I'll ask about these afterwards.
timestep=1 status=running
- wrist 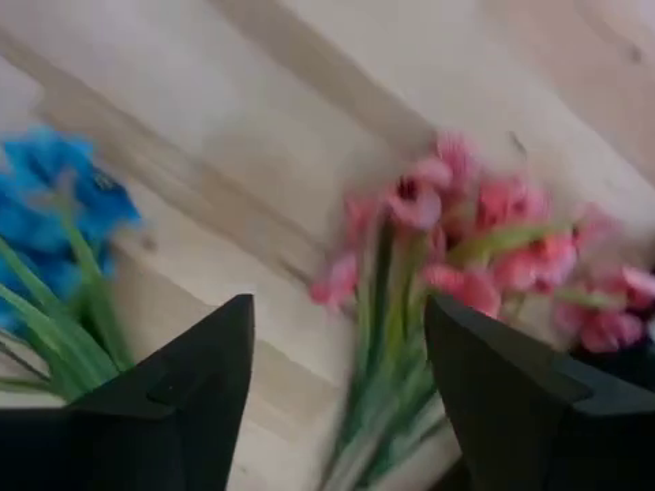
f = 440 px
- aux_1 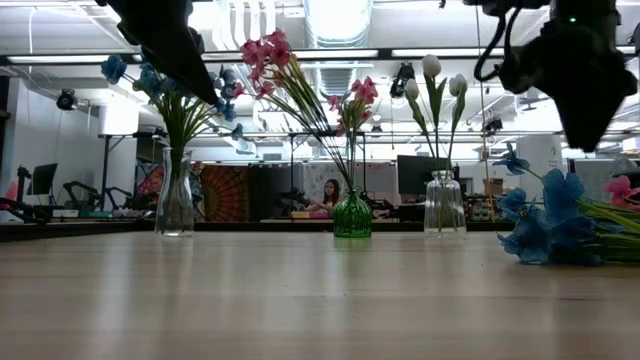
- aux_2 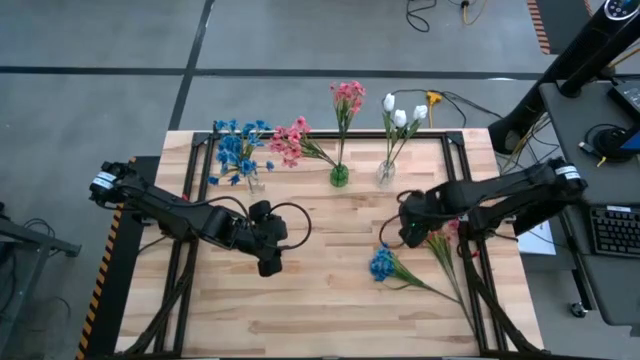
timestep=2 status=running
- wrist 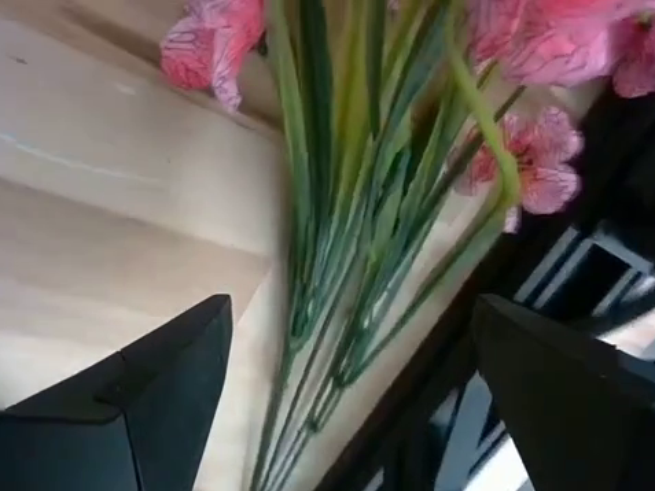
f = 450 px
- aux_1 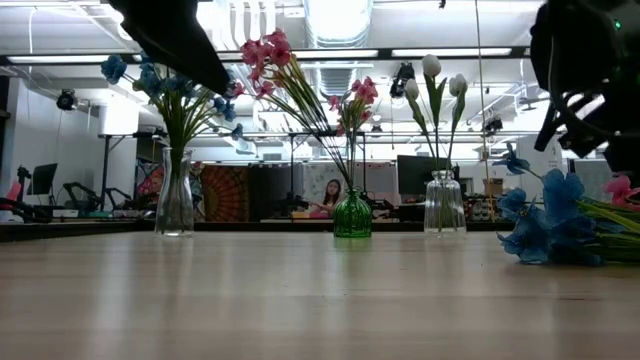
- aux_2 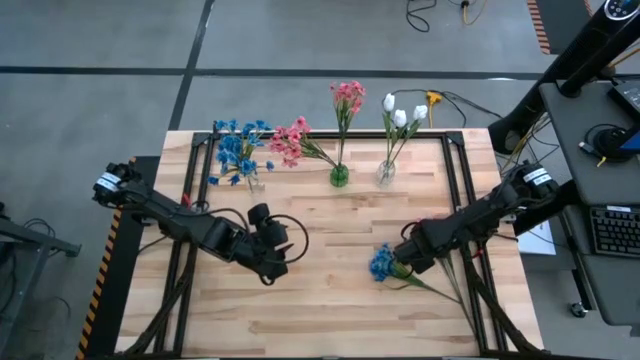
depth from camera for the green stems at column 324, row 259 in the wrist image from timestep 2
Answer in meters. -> 0.131 m
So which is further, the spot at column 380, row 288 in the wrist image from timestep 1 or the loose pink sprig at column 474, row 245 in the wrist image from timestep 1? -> The spot at column 380, row 288 in the wrist image from timestep 1
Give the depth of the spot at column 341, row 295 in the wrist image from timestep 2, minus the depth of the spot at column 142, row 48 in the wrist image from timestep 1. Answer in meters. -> -0.040 m
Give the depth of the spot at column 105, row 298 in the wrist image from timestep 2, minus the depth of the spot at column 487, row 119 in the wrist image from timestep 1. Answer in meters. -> -0.074 m
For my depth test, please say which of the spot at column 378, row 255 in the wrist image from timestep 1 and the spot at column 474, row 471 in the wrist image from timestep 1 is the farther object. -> The spot at column 378, row 255 in the wrist image from timestep 1
